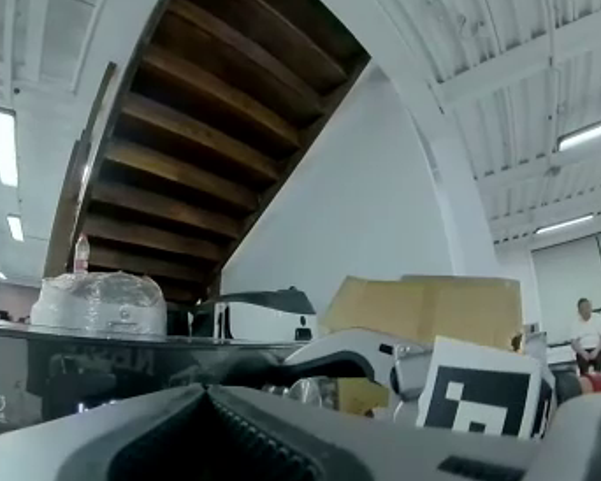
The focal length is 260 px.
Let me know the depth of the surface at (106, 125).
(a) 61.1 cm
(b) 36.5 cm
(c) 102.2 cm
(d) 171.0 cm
(c)

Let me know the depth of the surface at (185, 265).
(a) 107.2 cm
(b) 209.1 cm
(b)

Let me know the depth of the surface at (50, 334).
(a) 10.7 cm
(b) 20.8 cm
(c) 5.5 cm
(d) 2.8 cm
(a)

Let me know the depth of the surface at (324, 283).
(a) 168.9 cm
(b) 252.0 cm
(a)

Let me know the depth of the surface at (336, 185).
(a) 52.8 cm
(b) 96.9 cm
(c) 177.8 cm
(c)

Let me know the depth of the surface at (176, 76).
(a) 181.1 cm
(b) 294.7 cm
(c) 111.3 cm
(c)

